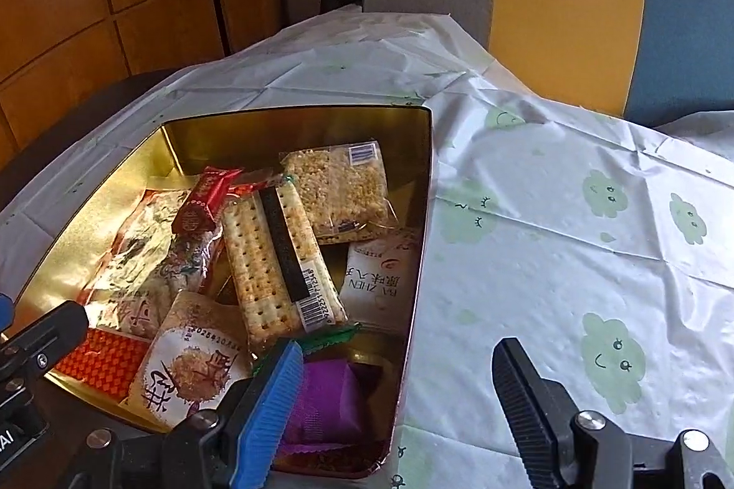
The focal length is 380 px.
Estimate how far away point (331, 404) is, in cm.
14.5
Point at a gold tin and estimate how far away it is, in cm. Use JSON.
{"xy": [250, 139], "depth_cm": 33.4}
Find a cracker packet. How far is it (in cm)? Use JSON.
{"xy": [199, 352], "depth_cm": 17.0}
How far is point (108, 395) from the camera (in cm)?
17.3
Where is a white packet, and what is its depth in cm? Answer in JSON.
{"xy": [379, 285], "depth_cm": 20.5}
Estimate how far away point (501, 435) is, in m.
0.168
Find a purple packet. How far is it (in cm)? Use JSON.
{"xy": [327, 417], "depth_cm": 14.1}
